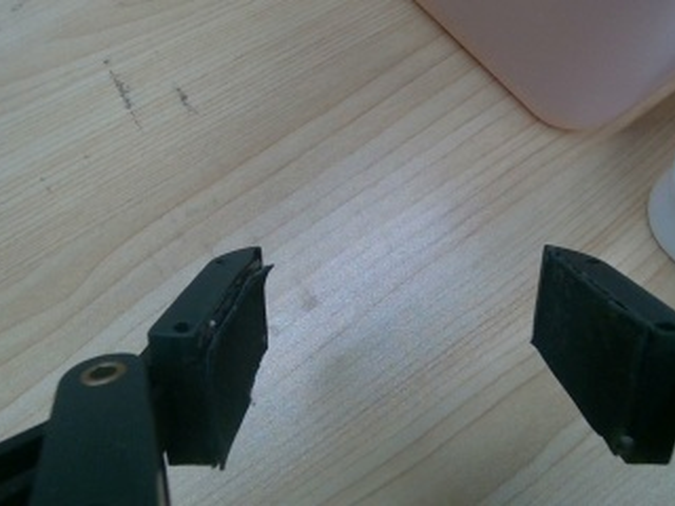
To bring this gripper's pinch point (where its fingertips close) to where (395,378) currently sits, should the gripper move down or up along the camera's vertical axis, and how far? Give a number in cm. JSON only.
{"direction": "down", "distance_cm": 3.3}

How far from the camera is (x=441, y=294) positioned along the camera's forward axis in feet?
0.505

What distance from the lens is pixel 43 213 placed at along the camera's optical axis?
0.179 m

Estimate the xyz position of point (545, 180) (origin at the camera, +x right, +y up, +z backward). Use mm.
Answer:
(75, 26, -163)

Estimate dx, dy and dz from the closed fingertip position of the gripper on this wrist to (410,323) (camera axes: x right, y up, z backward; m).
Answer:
(0.010, -0.016, -0.039)

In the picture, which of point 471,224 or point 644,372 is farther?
point 471,224

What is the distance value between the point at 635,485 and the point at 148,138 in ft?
0.679

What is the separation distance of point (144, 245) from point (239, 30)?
101mm

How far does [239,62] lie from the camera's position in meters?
0.192

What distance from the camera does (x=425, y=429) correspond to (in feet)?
0.465

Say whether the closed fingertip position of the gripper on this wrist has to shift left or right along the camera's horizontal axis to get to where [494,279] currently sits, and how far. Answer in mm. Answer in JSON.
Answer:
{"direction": "right", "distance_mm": 40}

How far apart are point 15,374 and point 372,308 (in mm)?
125

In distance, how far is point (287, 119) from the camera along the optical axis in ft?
0.594

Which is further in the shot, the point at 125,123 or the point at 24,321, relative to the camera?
the point at 125,123

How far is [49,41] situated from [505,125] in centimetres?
19.9

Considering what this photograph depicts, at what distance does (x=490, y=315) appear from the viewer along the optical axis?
0.150m

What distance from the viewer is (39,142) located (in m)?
0.189

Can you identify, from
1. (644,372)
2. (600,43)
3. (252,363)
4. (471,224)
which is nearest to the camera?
(644,372)

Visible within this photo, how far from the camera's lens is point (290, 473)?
0.142 meters

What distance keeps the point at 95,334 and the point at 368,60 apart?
146 mm

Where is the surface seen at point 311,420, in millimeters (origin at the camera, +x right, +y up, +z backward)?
(-8, -53, -146)

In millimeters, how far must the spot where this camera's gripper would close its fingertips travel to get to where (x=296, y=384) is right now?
58

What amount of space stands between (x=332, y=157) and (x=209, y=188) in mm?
48

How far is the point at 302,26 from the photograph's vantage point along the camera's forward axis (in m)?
0.195

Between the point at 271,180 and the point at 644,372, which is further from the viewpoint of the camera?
the point at 271,180

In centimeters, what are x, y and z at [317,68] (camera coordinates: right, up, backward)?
(-0.8, 7.5, -18.7)

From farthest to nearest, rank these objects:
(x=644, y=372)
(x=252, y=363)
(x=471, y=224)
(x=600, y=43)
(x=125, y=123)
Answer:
(x=125, y=123)
(x=471, y=224)
(x=600, y=43)
(x=252, y=363)
(x=644, y=372)
